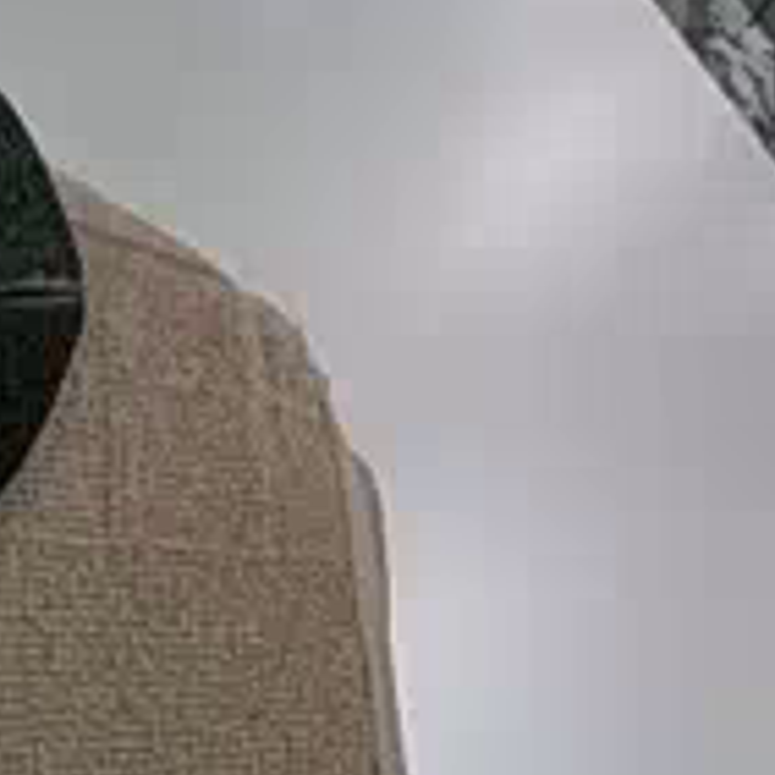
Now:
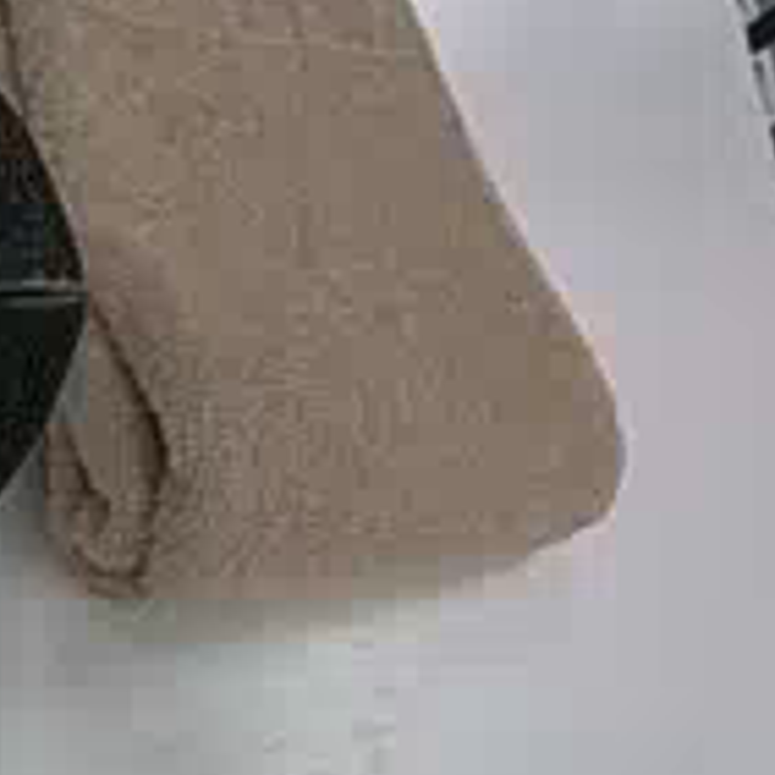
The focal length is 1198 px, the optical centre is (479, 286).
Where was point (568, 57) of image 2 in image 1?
[617, 469]
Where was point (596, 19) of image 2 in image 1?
[668, 407]
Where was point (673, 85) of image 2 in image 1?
[756, 496]
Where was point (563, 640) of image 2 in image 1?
out of view
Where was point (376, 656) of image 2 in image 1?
out of view
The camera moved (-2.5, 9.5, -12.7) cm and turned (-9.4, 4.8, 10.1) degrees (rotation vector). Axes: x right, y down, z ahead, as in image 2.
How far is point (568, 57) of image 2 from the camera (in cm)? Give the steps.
Same point in image 1: (617, 469)
Lens distortion: small
Corrected for the turn = (617, 469) rotated by (9.4, -4.8, -10.1) degrees = (528, 254)
Disparity in y = 254 - 57 = 197 px
Pixels from centre = 254 - 286 = -32 px
Depth = (focal length * move down - pixels from centre * move ahead) / disparity = (1198 * 9.5 - (-32) * (-12.7)) / 197 = (11381 - 406.4) / 197 = 10974.6 / 197 = 55.7 cm
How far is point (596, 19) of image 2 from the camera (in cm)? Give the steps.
Same point in image 1: (668, 407)
Lens distortion: small
Corrected for the turn = (668, 407) rotated by (9.4, -4.8, -10.1) degrees = (567, 185)
Disparity in y = 185 - 19 = 166 px
Pixels from centre = 185 - 286 = -101 px
Depth = (focal length * move down - pixels from centre * move ahead) / disparity = (1198 * 9.5 - (-101) * (-12.7)) / 166 = (11381 - 1282.7) / 166 = 10098.3 / 166 = 60.8 cm
